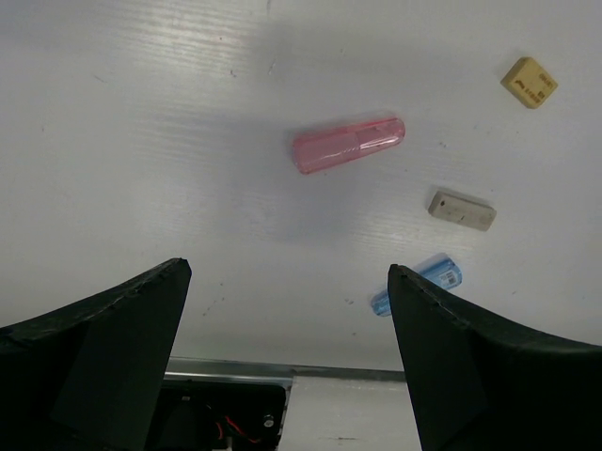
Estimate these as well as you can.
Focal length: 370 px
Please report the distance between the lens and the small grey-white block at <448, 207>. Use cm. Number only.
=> 30.0
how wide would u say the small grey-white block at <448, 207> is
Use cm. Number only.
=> 2.1
